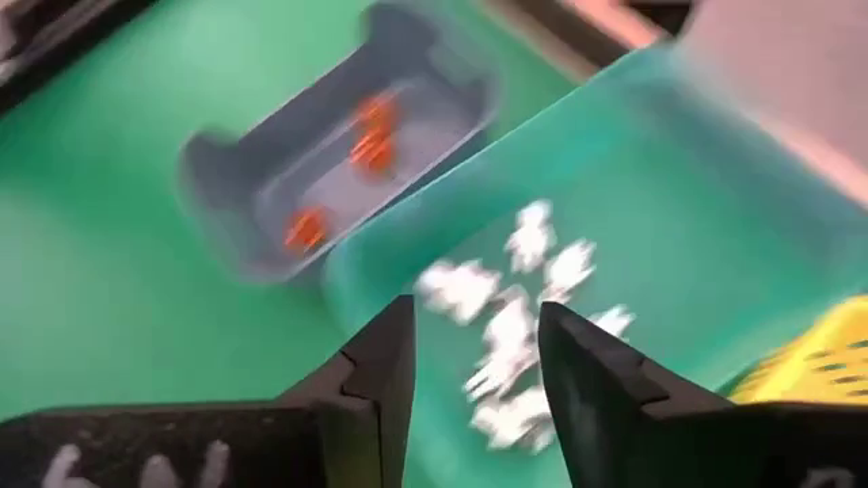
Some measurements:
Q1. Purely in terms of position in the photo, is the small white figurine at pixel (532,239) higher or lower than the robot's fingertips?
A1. higher

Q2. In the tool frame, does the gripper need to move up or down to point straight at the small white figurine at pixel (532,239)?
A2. down

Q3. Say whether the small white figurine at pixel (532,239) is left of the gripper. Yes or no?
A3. no

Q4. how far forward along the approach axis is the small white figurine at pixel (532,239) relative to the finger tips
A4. 127 millimetres

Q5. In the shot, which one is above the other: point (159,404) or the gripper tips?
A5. the gripper tips

